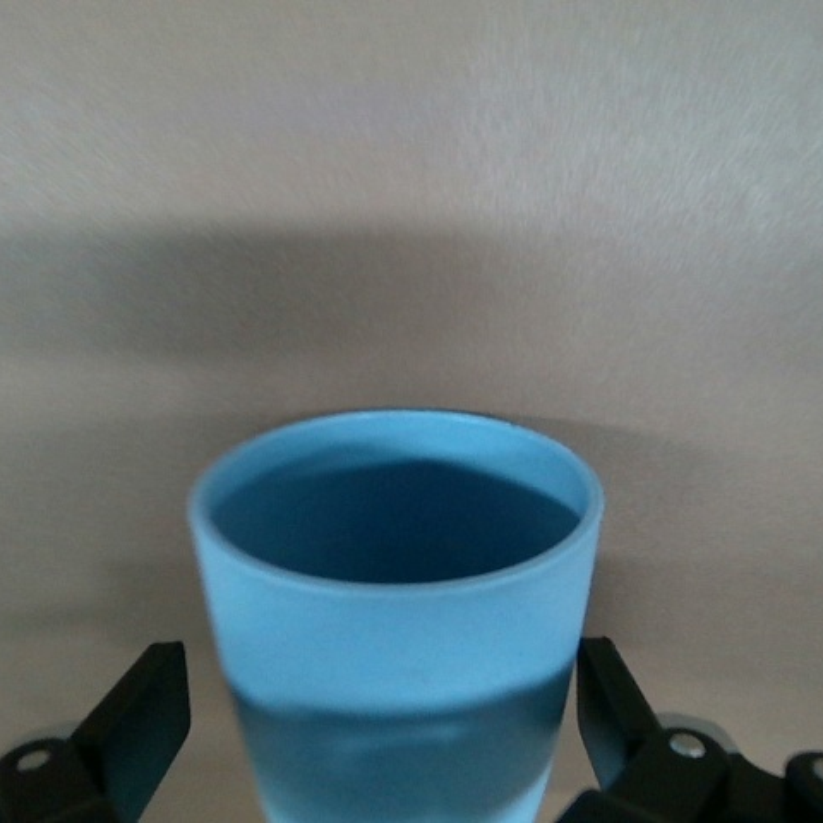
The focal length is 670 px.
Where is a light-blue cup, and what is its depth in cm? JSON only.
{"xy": [398, 558], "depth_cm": 17.3}
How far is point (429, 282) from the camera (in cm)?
15.2
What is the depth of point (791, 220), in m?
0.144
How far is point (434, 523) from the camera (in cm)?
16.9
